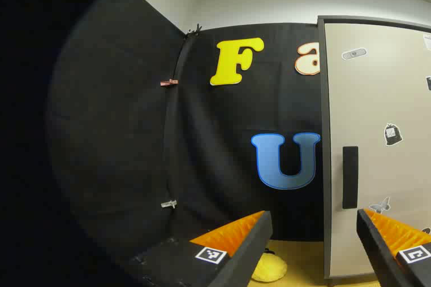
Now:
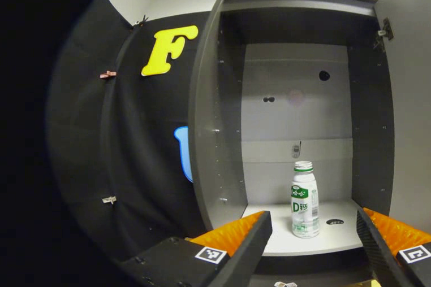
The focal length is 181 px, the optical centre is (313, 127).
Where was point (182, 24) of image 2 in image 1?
[245, 35]
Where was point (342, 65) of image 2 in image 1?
hidden
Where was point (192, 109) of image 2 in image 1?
[329, 123]
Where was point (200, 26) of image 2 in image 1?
[268, 40]
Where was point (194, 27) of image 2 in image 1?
[259, 40]
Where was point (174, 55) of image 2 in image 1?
[244, 66]
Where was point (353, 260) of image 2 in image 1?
hidden
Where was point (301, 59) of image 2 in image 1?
hidden
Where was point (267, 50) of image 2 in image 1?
hidden
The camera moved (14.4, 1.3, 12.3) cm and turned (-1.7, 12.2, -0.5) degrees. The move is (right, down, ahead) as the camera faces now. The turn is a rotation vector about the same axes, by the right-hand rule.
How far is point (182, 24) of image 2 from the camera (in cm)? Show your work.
In image 1: (245, 35)
Lens distortion: too large to triangulate
Estimated depth ≈ 59.8 cm
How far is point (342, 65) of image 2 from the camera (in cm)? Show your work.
In image 1: hidden, so can't triangulate
Estimated depth ≈ 61.3 cm
